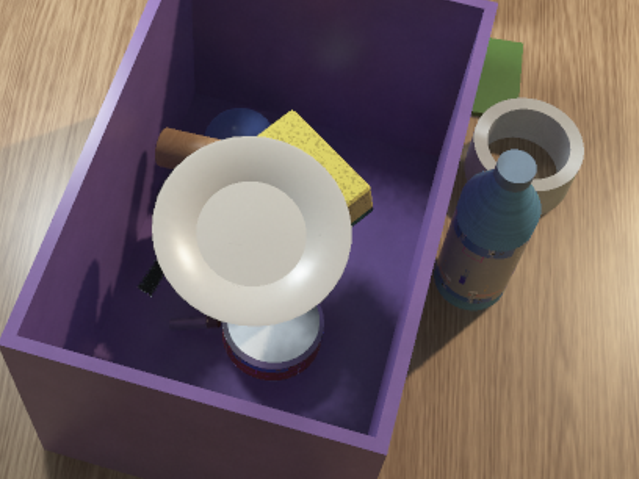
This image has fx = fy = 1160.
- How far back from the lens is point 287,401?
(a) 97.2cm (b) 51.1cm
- a
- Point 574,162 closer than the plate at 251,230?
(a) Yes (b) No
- b
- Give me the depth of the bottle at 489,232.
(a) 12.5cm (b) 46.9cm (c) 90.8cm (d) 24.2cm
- c
